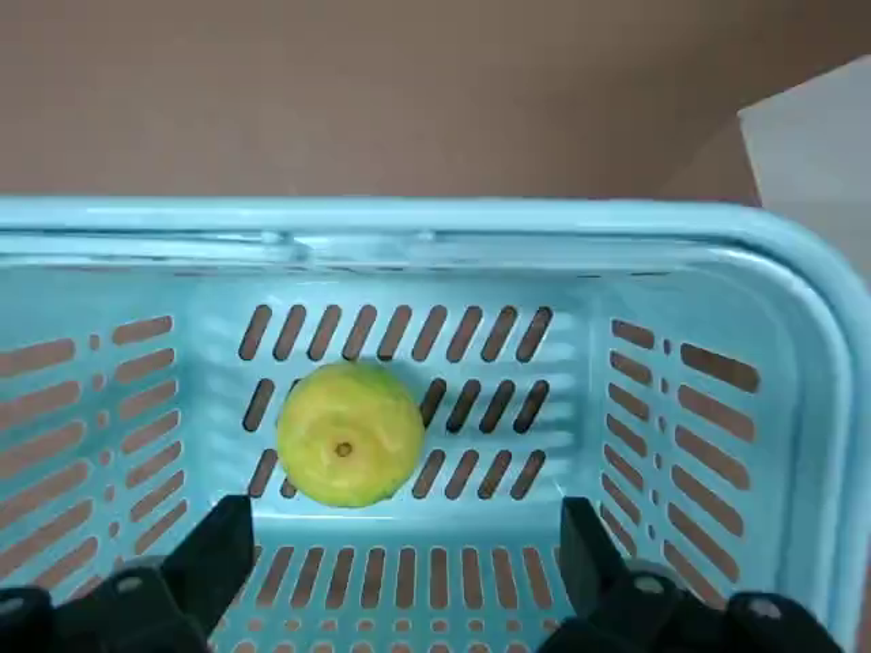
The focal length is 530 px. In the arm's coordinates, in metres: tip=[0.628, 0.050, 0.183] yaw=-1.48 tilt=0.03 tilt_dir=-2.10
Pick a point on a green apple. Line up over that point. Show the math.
Green apple: pixel (350, 433)
Going straight down, the gripper lands at: (422, 372)
Offset right in the image ≈ -0.036 m
Offset up in the image ≈ -0.018 m
Image right, in the arm's axes = (cos(yaw), sin(yaw)) = (cos(-1.48), sin(-1.48)) = (0.091, -0.996)
Image up, in the arm's axes = (-sin(yaw), cos(yaw)) = (0.996, 0.091)
Move = offset right × image right + offset up × image up = -0.036 × (0.091, -0.996) + (-0.018) × (0.996, 0.091) = (-0.021, 0.034) m
Goal = tip + move = (0.628, 0.050) + (-0.021, 0.034) = (0.607, 0.084) m
Length of the move = √((-0.021)² + 0.034²) = 0.040 m
Lined up before the move (within 0.02 m)? 0.040 ≥ 0.02, so no
